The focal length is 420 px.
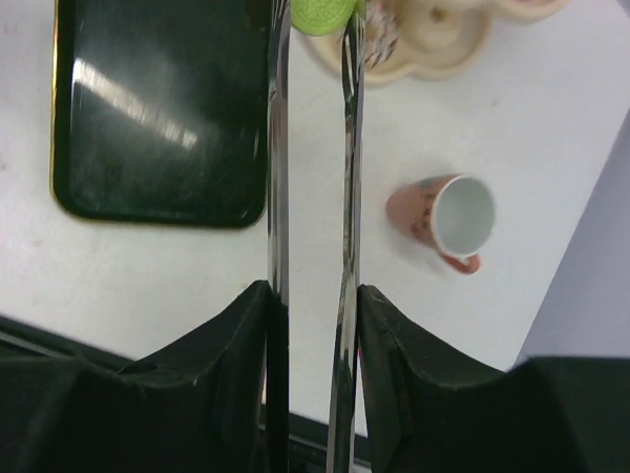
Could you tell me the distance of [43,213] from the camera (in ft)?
1.164

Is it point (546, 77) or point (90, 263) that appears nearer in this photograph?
point (90, 263)

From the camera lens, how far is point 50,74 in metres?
0.344

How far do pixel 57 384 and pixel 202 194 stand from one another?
37.8 cm

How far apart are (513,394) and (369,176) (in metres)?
0.440

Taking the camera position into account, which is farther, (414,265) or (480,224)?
(414,265)

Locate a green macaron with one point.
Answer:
(326, 5)

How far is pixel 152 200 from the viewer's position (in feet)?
1.255

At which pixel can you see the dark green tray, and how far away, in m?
[156,102], 0.374 m

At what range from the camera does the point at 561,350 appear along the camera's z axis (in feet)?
1.952

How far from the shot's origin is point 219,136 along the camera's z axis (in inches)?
15.68

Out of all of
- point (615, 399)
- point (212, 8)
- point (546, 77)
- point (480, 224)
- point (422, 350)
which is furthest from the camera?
point (546, 77)

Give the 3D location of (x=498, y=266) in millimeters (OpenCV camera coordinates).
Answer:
(251, 41, 559)

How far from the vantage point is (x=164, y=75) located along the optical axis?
14.71 inches

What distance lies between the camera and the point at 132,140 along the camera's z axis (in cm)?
37.0

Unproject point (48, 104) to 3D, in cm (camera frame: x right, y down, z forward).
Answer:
(-22.3, -11.0, 34.6)

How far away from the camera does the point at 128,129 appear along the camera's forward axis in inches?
14.50

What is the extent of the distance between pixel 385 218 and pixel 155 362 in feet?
1.392

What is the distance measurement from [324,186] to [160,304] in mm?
206
